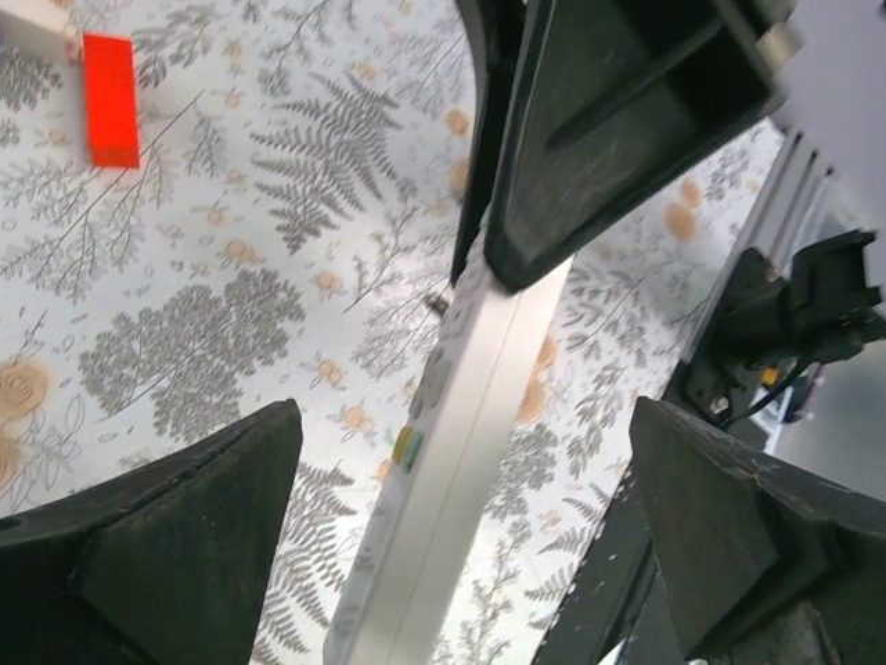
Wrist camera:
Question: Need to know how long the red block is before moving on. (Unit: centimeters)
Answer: 7.7 cm

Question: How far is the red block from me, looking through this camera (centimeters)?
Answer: 34.9 cm

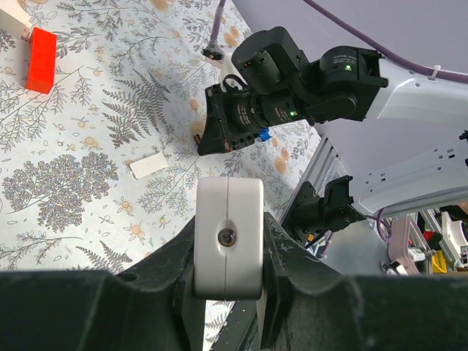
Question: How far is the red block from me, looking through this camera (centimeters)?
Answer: 37.1 cm

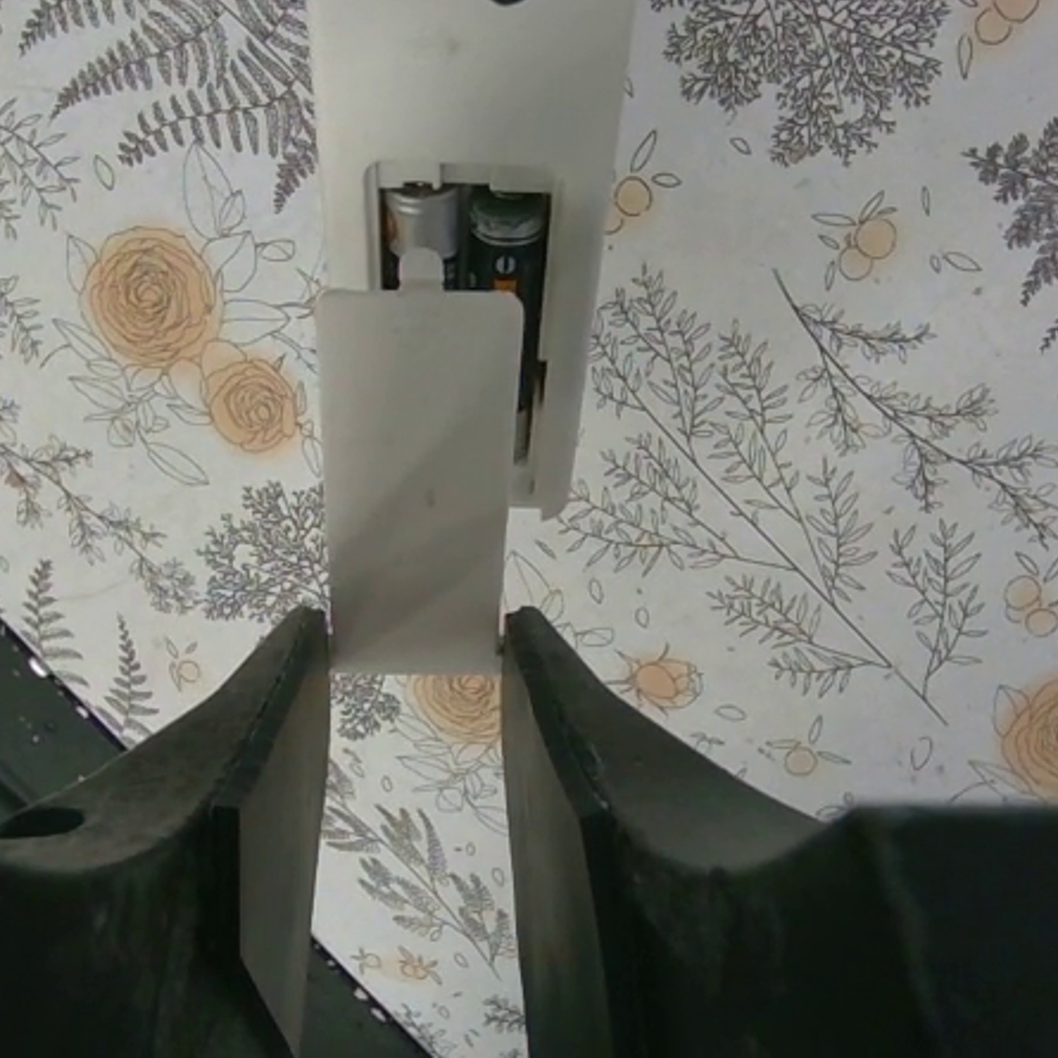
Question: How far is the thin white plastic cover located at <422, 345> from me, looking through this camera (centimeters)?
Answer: 12.1 cm

